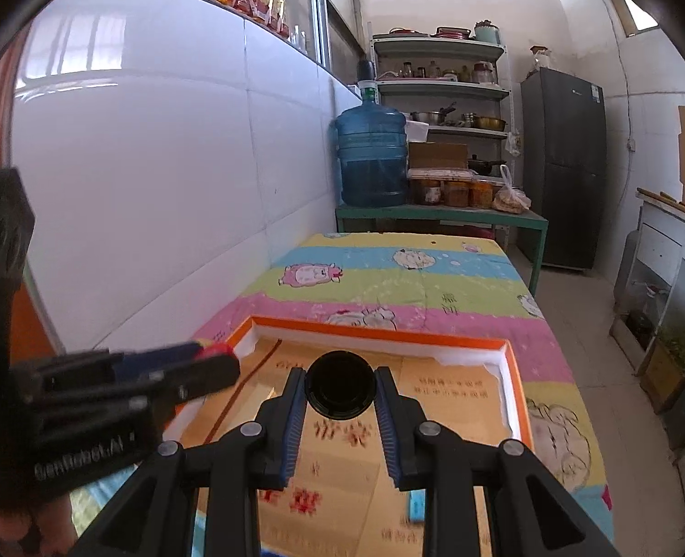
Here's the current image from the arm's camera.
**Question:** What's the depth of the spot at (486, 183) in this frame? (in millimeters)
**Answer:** 928 mm

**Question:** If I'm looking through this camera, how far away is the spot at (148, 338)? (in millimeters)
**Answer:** 287 mm

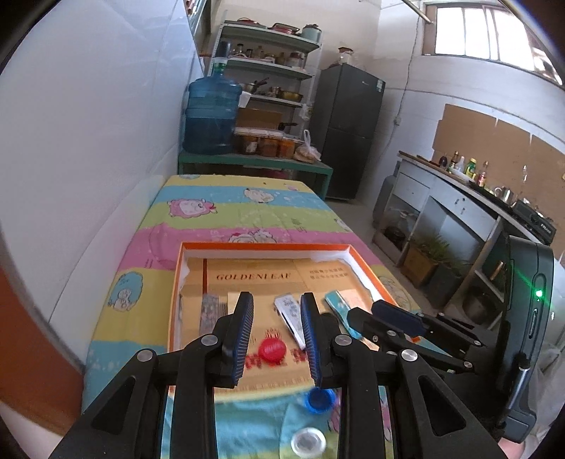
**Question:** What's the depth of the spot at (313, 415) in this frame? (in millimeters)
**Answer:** 164 mm

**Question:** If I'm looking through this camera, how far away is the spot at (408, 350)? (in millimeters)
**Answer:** 66 mm

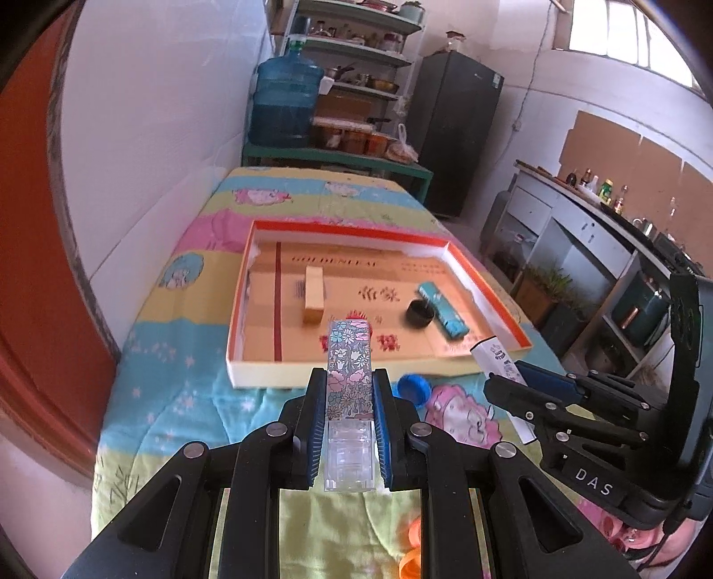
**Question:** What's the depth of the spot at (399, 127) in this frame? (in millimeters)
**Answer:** 1000 mm

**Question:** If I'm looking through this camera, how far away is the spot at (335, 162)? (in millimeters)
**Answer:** 1019 mm

